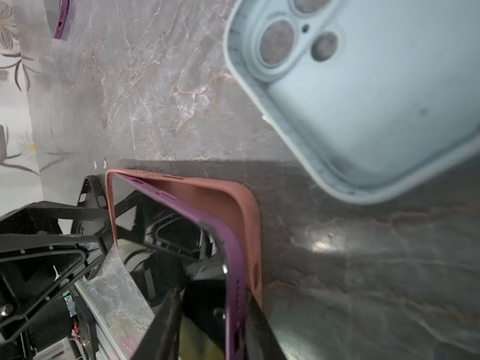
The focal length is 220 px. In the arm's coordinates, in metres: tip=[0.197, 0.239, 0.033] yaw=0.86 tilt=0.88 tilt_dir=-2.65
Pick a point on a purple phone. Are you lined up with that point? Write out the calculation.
Purple phone: pixel (156, 250)
Spot straight below the gripper: (241, 278)
Error right in the picture: about -0.046 m
Error up in the picture: about 0.003 m
Picture right, in the arm's axes = (cos(yaw), sin(yaw)) = (cos(0.86), sin(0.86)) = (0.652, 0.758)
Picture up, in the arm's axes = (-sin(yaw), cos(yaw)) = (-0.758, 0.652)
Move = error right * picture right + error up * picture up = -0.046 * (0.652, 0.758) + 0.003 * (-0.758, 0.652) = (-0.032, -0.033) m
Target = tip + move = (0.197, 0.239) + (-0.032, -0.033) = (0.165, 0.206) m
Length of the move = sqrt((-0.032)^2 + (-0.033)^2) = 0.046 m
Lined up (within 0.02 m)? 0.046 >= 0.02, so no
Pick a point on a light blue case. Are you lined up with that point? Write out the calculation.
Light blue case: pixel (378, 80)
Spot straight below the gripper: (241, 278)
Error right in the picture: about 0.046 m
Error up in the picture: about 0.078 m
Picture right, in the arm's axes = (cos(yaw), sin(yaw)) = (cos(0.86), sin(0.86)) = (0.652, 0.758)
Picture up, in the arm's axes = (-sin(yaw), cos(yaw)) = (-0.758, 0.652)
Move = error right * picture right + error up * picture up = 0.046 * (0.652, 0.758) + 0.078 * (-0.758, 0.652) = (-0.029, 0.086) m
Target = tip + move = (0.197, 0.239) + (-0.029, 0.086) = (0.168, 0.325) m
Length of the move = sqrt((-0.029)^2 + 0.086^2) = 0.091 m
Lined up (within 0.02 m)? 0.091 >= 0.02, so no
